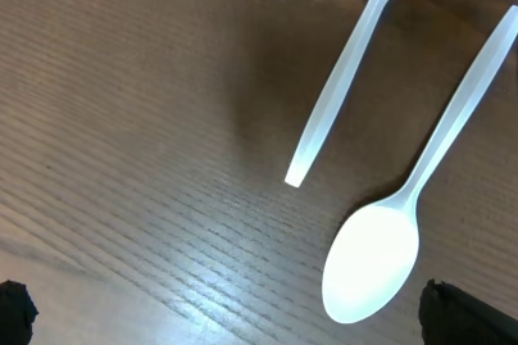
does the gripper's pointing line pass within 0.038 metres of the white handle located at 339,82
(yes/no)
=> No.
Measured only along the gripper's pointing direction, how far away from the fingertips is the white handle located at 339,82? Roughly is fine.
=> Around 0.13 metres.
